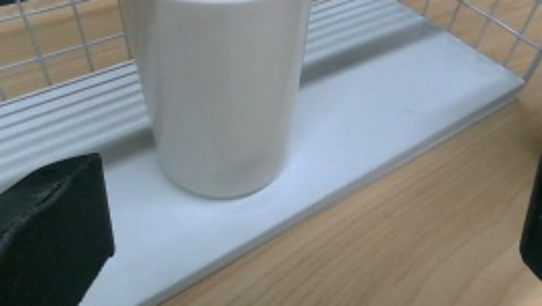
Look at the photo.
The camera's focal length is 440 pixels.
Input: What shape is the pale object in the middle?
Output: It is a cylinder that narrows slightly toward the bottom.
Input: Quick one: depth of the point at (121, 98) in cm?
Output: 26.6 cm
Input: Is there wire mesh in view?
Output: Yes, at the top.
Input: distance from camera to the point at (243, 266) in cm?
Output: 20.7 cm
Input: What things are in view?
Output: A pale cylindrical container, a white board with grooves, wire mesh, a wood-grain surface and black gripper fingers.
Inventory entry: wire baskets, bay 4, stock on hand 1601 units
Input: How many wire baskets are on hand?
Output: 1601 units
